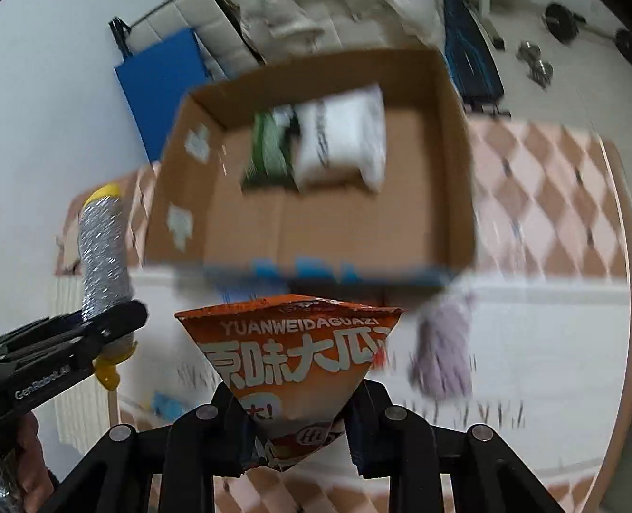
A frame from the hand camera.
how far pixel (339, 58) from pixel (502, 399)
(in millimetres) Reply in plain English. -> Roughly 418 millimeters in a straight line.
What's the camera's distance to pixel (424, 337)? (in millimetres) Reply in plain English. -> Somewhere near 286 millimeters.
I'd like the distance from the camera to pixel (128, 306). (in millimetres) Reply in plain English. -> It's roughly 148 millimeters from the lens.
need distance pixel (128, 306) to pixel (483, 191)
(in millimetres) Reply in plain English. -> It's about 358 millimeters.
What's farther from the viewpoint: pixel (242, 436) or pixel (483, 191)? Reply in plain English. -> Pixel (483, 191) sits farther back.
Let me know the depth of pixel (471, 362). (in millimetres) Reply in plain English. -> Estimated at 264 millimeters.
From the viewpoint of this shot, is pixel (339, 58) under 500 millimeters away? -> yes
